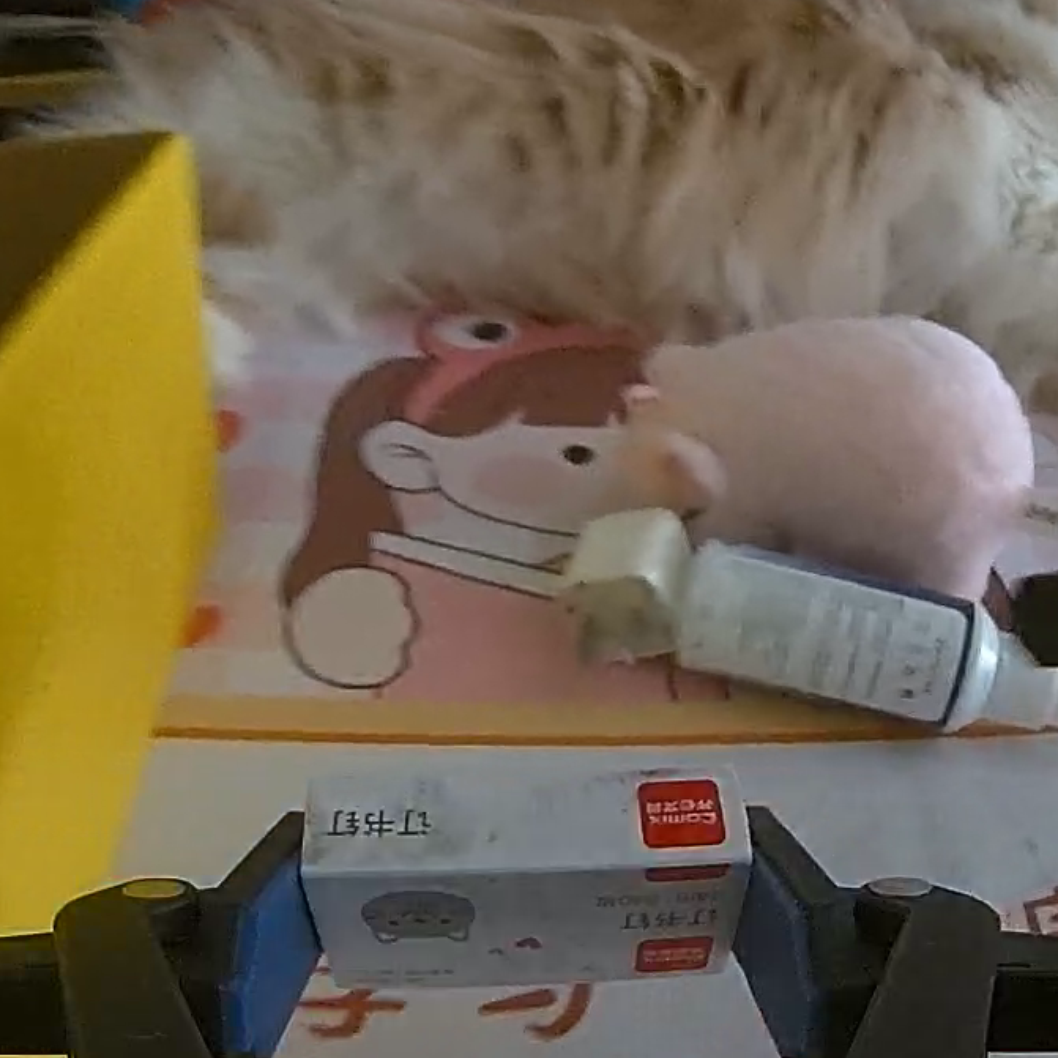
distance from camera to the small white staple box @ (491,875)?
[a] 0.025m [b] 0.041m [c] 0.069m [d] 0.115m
d
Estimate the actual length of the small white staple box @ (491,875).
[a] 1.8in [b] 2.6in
a
